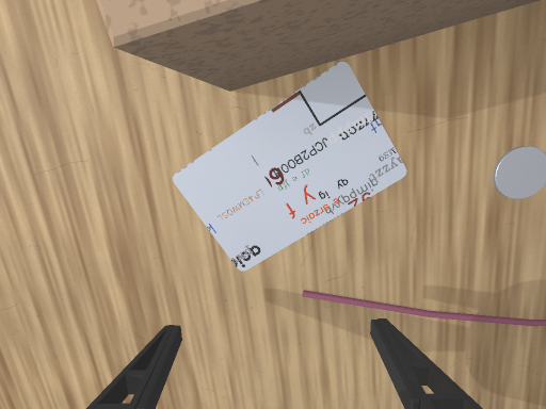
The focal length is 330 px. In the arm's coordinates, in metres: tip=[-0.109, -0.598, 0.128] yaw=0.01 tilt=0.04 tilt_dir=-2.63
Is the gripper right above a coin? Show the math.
Coin: at (520, 173)
Where the gripper would land: (277, 276)
Gap right in the picture ~ 0.101 m
Gap up in the picture ~ 0.047 m
Picture right, in the arm's axes = (cos(yaw), sin(yaw)) = (cos(0.01), sin(0.01)) = (1.000, 0.010)
Picture up, in the arm's axes = (-sin(yaw), cos(yaw)) = (-0.010, 1.000)
Move = gap right * picture right + gap up * picture up = 0.101 * (1.000, 0.010) + 0.047 * (-0.010, 1.000) = (0.101, 0.048) m
New position = tip + move = (-0.109, -0.598) + (0.101, 0.048) = (-0.008, -0.550) m
Distance to move = sqrt(0.101**2 + 0.048**2) = 0.112 m
Lined up (within 0.02 m)? 0.112 >= 0.02, so no
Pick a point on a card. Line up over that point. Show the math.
Card: at (292, 168)
Where the gripper would land: (277, 276)
Gap right in the picture ~ 0.007 m
Gap up in the picture ~ 0.050 m
Picture right, in the arm's axes = (cos(yaw), sin(yaw)) = (cos(0.01), sin(0.01)) = (1.000, 0.010)
Picture up, in the arm's axes = (-sin(yaw), cos(yaw)) = (-0.010, 1.000)
Move = gap right * picture right + gap up * picture up = 0.007 * (1.000, 0.010) + 0.050 * (-0.010, 1.000) = (0.007, 0.050) m
New position = tip + move = (-0.109, -0.598) + (0.007, 0.050) = (-0.102, -0.548) m
Distance to move = sqrt(0.007**2 + 0.050**2) = 0.050 m
Lined up before the move (within 0.02 m)? 0.050 >= 0.02, so no
